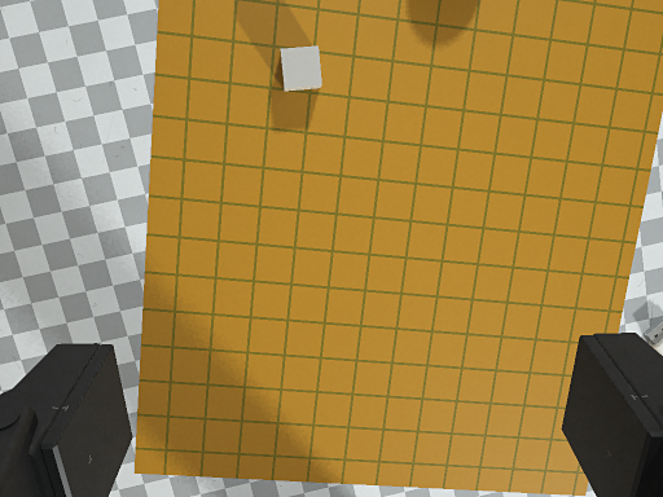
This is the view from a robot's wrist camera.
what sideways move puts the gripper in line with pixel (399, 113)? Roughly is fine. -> 4 centimetres right
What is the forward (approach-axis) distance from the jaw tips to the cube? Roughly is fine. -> 23 centimetres
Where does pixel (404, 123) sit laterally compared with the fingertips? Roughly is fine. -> 4 centimetres right
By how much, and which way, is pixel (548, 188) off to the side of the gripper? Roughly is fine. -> 13 centimetres right
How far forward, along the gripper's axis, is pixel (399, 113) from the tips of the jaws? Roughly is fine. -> 24 centimetres
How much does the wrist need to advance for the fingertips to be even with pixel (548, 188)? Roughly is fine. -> 24 centimetres
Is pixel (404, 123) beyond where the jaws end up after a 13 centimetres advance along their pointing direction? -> yes
